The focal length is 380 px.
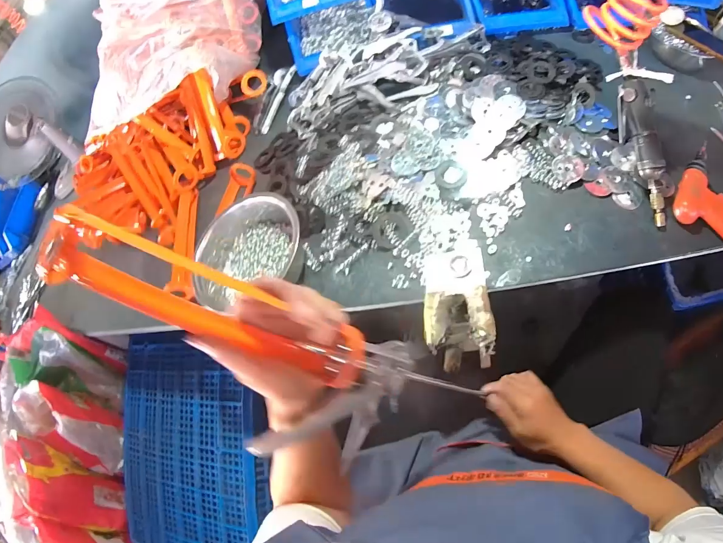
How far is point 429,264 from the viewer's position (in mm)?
485

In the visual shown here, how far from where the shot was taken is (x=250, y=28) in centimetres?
71.6

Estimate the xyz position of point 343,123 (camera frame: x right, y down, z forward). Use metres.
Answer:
(-0.037, -0.264, 0.637)

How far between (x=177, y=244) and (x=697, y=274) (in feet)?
3.62

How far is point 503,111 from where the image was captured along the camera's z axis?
0.51 metres

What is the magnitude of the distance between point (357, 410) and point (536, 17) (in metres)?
0.82

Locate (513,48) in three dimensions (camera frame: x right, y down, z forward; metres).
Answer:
(0.303, -0.464, 0.626)

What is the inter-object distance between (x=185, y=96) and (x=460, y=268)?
2.227 ft

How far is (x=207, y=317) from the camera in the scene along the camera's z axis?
0.26 m

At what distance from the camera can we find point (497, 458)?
0.39m

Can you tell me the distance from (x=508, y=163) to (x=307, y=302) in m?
0.39

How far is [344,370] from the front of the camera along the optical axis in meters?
0.30

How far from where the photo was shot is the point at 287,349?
28.5 cm

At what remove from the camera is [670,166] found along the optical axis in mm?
400

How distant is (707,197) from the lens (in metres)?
0.34

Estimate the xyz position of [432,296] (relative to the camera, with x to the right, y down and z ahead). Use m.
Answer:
(0.084, 0.030, 0.439)
